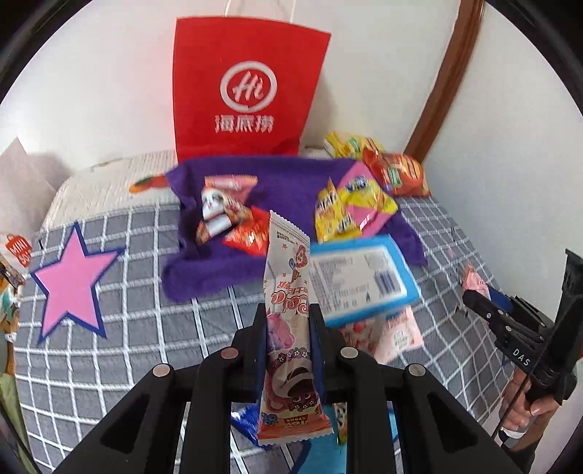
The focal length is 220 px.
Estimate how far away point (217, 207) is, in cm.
24.9
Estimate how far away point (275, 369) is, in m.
0.089
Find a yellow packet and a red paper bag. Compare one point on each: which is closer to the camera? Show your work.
Yellow packet: at (335, 224), depth ≈ 29.1 cm
Red paper bag: at (246, 76), depth ≈ 24.3 cm
Compare the depths: 24.3 < 29.1
Closer: red paper bag
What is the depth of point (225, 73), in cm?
23.0
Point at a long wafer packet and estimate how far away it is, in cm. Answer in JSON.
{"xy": [290, 410], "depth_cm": 8.3}
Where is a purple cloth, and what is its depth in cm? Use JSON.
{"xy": [288, 186], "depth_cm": 36.2}
